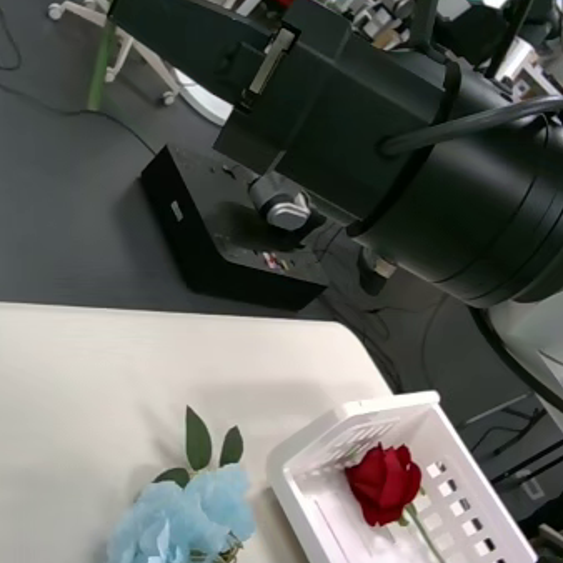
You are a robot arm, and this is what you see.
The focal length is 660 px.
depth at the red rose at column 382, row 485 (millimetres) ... 726
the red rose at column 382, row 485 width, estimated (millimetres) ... 78
